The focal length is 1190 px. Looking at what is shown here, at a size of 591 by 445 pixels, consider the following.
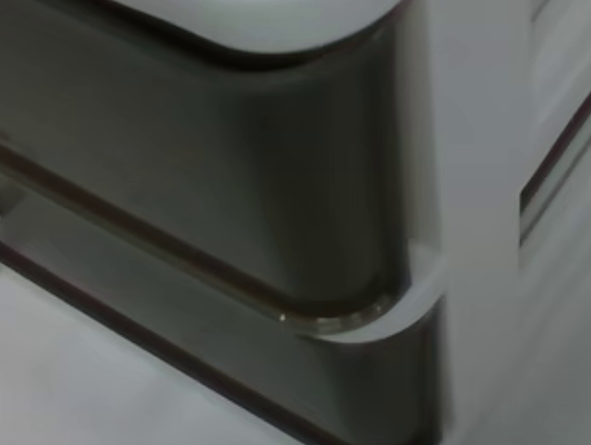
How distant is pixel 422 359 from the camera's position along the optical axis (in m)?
0.270

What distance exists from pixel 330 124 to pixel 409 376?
10.9 cm

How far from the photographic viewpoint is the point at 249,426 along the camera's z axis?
1.107ft

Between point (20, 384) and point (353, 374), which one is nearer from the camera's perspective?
point (353, 374)

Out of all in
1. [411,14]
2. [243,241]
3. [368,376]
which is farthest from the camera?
[368,376]

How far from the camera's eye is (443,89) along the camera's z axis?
19.4cm

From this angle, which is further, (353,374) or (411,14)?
(353,374)

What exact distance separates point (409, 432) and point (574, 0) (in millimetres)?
115

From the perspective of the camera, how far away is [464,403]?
12.19 inches

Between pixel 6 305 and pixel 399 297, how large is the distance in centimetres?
16.5

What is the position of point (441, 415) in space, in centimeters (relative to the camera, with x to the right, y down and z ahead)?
(3.6, 4.8, 30.4)

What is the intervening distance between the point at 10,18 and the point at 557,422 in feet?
0.658

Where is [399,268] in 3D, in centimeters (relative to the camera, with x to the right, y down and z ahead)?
(1.9, 0.9, 22.7)

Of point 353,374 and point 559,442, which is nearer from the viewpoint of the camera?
point 353,374

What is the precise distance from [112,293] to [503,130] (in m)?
0.133

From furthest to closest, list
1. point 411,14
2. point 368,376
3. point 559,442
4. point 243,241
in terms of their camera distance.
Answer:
1. point 559,442
2. point 368,376
3. point 243,241
4. point 411,14

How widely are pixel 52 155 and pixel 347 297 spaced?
0.070m

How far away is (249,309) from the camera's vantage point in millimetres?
246

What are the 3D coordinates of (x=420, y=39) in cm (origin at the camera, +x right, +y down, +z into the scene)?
(1.8, -2.7, 17.8)

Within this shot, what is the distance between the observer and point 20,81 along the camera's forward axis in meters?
0.223

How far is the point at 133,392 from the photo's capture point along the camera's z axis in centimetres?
34.3

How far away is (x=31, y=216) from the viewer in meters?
0.303

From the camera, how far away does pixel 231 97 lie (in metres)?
0.173
